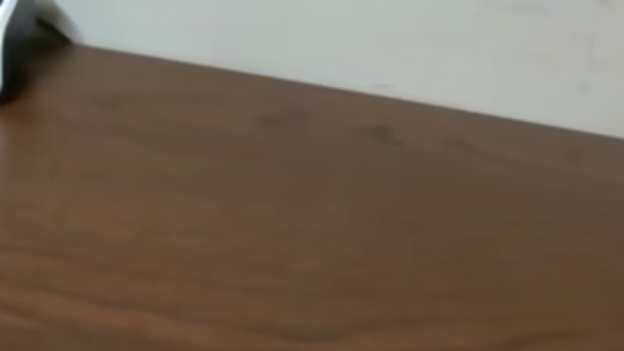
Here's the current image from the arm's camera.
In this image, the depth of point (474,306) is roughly 13.8in.
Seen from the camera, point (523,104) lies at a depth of 22.1in.
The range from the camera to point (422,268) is 14.6in.
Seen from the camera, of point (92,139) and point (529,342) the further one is point (92,139).
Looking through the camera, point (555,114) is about 22.2in away.
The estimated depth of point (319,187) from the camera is 16.8in.
